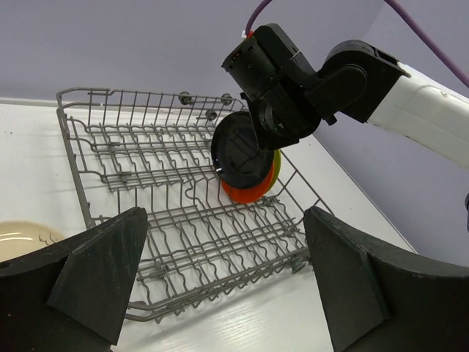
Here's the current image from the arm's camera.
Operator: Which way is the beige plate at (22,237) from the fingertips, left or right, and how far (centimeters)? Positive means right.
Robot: -29.3
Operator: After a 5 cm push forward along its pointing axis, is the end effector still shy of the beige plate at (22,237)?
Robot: Yes.
